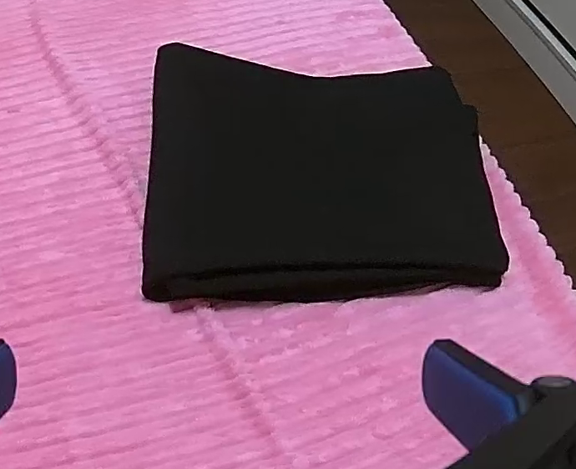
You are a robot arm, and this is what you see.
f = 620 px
Question: is the point at x=209, y=304 closer than 240mm to the camera
Answer: No.

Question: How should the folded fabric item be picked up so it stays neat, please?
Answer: Grip all of its layers together and lift it gently, keeping it level so it doesn't unfold.

Question: What depth does the camera see the black garment seen at x=317, y=172 at in millimeters?
Answer: 580

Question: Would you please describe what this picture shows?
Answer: A neatly folded black cloth item lies on a fluffy pink ribbed blanket, with a brown surface at the upper right and parts of a gripper at the lower edges.

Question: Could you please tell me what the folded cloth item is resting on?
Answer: A pink ribbed blanket

Question: distance camera the point at x=153, y=309
Give it in millimeters.
Answer: 526

